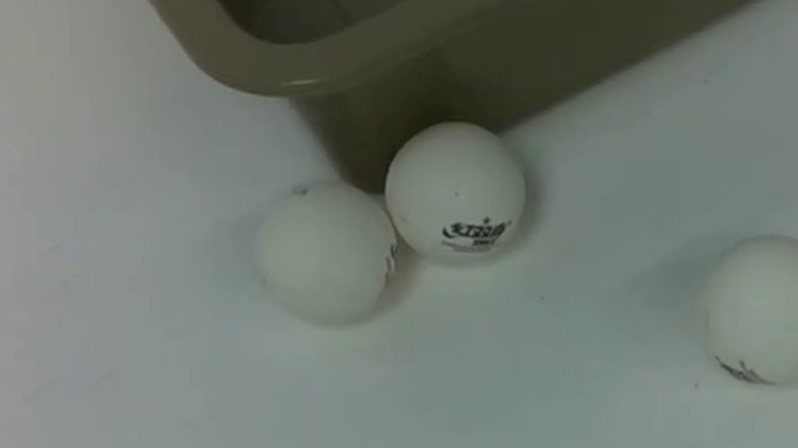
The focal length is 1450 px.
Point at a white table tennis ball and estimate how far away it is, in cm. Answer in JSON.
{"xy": [773, 286], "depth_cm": 37.1}
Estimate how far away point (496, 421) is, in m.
0.396
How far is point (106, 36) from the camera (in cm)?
48.9
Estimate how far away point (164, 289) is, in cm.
42.9
